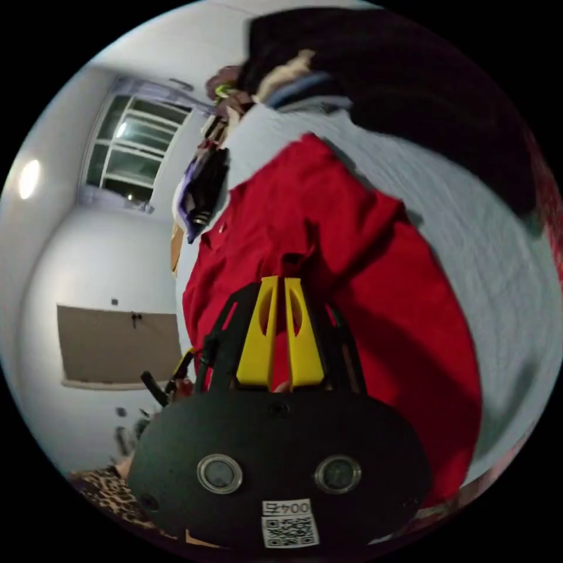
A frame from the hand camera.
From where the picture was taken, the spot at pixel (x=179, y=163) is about 1.97 m away.
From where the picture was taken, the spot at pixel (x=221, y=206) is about 0.42 m away.
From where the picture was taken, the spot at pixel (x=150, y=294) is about 1.89 m away.
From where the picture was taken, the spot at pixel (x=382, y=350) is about 0.13 m away.
